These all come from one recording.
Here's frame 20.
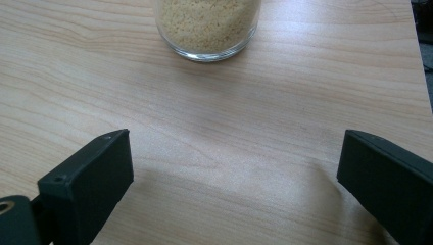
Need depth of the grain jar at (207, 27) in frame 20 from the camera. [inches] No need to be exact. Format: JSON {"result_in": 4}
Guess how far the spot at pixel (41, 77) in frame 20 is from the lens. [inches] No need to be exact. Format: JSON {"result_in": 5}
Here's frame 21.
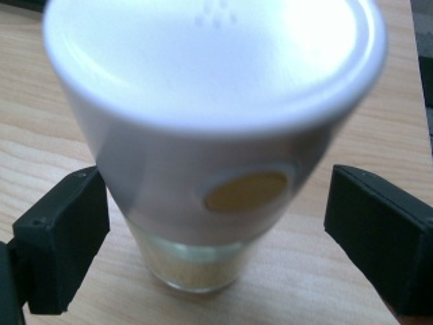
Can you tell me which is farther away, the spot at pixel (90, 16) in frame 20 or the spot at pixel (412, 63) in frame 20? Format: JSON {"result": "spot at pixel (90, 16) in frame 20"}
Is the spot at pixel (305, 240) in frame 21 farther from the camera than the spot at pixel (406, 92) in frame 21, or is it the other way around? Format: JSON {"result": "spot at pixel (406, 92) in frame 21"}
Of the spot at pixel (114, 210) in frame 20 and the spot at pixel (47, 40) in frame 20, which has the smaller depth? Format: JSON {"result": "spot at pixel (114, 210) in frame 20"}
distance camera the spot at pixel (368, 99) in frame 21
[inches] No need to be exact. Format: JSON {"result_in": 9}
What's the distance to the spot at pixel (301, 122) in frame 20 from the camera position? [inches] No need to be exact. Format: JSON {"result_in": 5}
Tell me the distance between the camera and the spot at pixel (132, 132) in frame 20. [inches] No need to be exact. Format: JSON {"result_in": 4}
